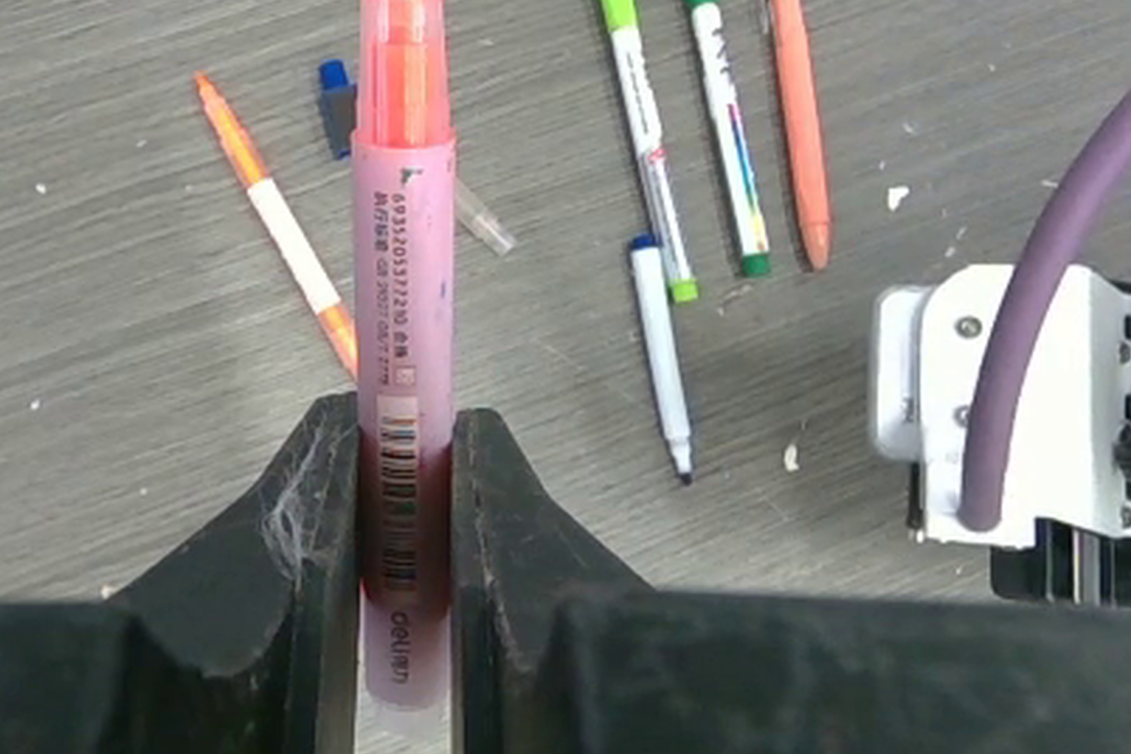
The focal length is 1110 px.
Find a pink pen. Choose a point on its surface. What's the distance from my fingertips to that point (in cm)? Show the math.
Where the fingertips would meet: pixel (389, 414), depth: about 14.9 cm
Pink pen: pixel (400, 150), depth: about 11.0 cm
Forward = object depth - fingertip depth = 11.0 - 14.9 = -3.9 cm
Right of the fingertips: about 0.2 cm
Down from the fingertips: about -3.1 cm
Distance = sqrt(forward^2 + right^2 + down^2) = sqrt((-3.9)^2 + 0.2^2 + (-3.1)^2) = 5.0 cm
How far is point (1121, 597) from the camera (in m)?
0.27
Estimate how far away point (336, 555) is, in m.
0.10
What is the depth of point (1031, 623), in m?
0.04
